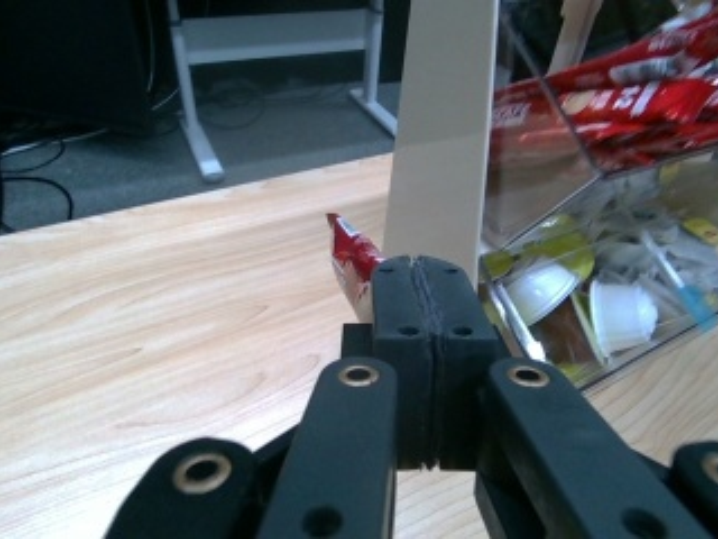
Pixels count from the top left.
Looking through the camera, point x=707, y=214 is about 39.7 centimetres away.
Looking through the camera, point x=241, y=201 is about 49.4 centimetres away.
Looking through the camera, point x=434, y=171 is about 28.3 centimetres away.
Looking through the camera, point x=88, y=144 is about 172.1 centimetres away.
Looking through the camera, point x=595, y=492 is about 5.1 centimetres away.
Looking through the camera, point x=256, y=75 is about 218.7 centimetres away.
